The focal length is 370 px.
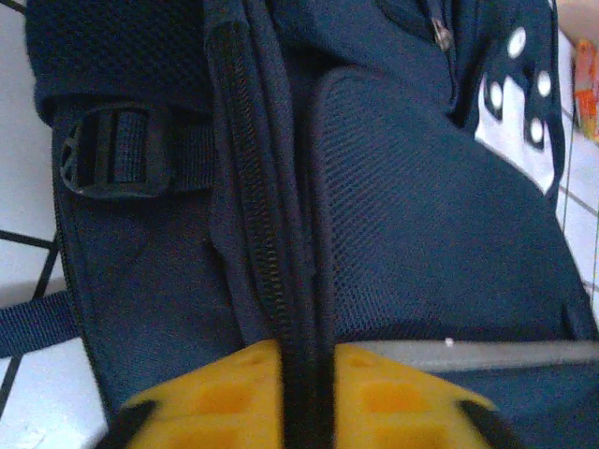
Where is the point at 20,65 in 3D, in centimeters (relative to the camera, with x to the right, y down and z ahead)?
(-12.4, -7.2, 16.4)

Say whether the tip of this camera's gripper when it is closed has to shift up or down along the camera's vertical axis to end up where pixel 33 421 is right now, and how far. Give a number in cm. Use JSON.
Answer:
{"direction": "down", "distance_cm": 5.2}

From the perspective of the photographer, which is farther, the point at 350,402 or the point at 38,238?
the point at 38,238

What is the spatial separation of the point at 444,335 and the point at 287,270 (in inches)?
2.84

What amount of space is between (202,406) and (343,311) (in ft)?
0.139

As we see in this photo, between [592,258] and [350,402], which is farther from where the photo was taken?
[592,258]

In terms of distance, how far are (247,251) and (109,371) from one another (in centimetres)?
7.1

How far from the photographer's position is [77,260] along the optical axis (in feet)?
0.393

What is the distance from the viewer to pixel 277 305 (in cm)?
8.6

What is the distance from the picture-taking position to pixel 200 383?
0.071 m

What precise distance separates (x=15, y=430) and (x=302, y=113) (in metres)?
0.182

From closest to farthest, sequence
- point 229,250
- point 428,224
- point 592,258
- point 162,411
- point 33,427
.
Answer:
1. point 162,411
2. point 229,250
3. point 428,224
4. point 33,427
5. point 592,258

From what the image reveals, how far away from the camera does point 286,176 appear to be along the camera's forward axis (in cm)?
8.7

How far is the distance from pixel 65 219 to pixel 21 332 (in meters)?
0.075

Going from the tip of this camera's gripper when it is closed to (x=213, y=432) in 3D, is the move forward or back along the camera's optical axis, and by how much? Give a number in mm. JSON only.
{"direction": "back", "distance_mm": 34}

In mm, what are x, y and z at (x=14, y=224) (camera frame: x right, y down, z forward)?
(-125, -1, 161)

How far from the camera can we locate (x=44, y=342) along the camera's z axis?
16.3 centimetres

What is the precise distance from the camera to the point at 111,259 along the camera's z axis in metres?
0.120

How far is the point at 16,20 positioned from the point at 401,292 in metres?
0.200

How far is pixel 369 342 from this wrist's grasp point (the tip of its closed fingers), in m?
0.020

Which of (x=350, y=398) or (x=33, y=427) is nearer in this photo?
(x=350, y=398)

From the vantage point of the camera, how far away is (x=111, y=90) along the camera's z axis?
0.112 m

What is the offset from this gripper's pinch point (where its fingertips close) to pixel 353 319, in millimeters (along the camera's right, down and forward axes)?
(14, -9, 6)

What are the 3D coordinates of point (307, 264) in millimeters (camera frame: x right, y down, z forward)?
(2, 9, 89)

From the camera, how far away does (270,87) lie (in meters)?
0.088

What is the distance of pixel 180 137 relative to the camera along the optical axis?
0.114 metres

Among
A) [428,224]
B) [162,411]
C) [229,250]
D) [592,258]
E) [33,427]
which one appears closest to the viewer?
[162,411]
